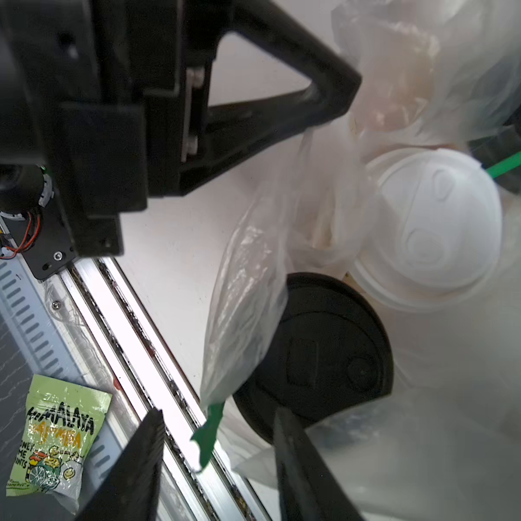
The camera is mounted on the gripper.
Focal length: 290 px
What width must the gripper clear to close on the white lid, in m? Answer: 0.064 meters
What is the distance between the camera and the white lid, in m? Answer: 0.154 meters
